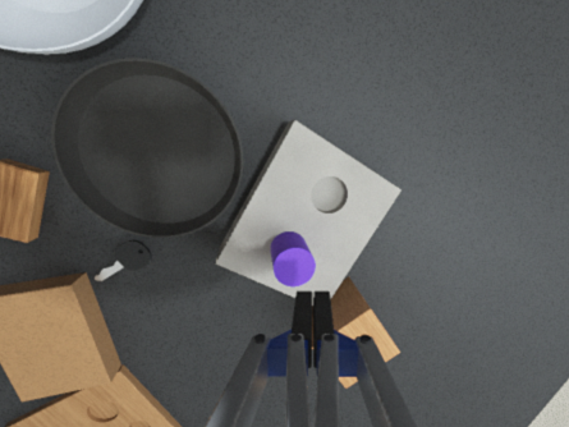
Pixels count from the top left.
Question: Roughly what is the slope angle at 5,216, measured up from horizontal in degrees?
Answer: 0

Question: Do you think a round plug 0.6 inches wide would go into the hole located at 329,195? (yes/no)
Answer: yes

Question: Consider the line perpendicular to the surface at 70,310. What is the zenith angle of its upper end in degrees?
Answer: 1

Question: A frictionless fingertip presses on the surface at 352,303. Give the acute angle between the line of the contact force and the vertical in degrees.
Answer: 90

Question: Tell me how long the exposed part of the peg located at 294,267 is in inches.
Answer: 1.5

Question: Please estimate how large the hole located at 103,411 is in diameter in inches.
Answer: 1.1

